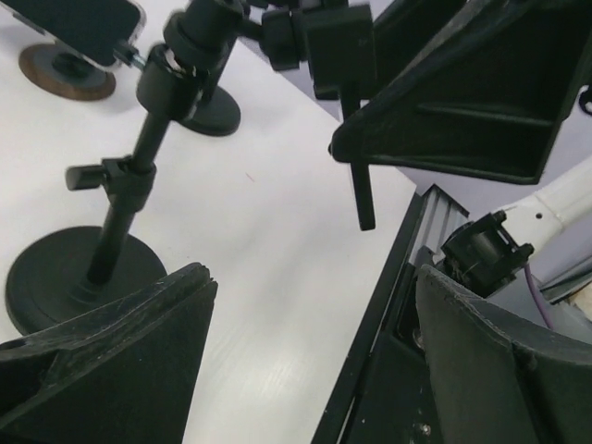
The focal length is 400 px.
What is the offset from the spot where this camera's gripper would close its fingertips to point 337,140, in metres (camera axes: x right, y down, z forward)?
(0.010, -0.050, 0.005)

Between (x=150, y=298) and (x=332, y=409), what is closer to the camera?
(x=150, y=298)

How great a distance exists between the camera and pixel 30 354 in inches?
2.63

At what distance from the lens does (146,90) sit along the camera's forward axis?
7.28 inches

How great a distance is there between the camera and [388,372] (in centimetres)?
42.3

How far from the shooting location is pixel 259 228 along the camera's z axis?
471 mm

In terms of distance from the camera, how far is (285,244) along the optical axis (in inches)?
18.78

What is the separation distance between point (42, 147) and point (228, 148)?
0.689 ft

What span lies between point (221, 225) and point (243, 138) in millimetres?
171

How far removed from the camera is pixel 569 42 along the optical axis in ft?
0.419

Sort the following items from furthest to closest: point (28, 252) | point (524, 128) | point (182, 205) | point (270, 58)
point (182, 205), point (28, 252), point (270, 58), point (524, 128)

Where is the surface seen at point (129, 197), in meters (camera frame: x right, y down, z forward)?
(-0.096, -0.014, 0.238)

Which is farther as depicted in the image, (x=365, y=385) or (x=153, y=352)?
(x=365, y=385)

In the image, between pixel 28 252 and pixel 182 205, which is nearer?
pixel 28 252

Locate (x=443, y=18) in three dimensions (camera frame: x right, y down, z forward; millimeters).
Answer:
(77, -106, 204)

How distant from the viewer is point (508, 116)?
0.145 m

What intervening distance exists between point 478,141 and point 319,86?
2.59 inches

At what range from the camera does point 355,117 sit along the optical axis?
15.0 cm

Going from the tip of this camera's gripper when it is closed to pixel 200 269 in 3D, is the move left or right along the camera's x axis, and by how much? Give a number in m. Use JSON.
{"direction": "left", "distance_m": 0.038}

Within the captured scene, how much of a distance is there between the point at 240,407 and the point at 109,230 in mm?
177

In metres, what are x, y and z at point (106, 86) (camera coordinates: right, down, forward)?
(-0.221, -0.159, 0.486)

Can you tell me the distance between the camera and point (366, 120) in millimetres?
149

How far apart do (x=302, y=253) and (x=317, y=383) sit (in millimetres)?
155

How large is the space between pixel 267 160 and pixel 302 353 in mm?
280

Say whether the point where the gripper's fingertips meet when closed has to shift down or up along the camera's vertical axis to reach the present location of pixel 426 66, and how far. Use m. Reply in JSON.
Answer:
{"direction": "up", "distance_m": 0.073}

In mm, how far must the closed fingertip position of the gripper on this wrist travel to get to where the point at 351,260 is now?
375

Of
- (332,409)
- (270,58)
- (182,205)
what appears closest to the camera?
(270,58)
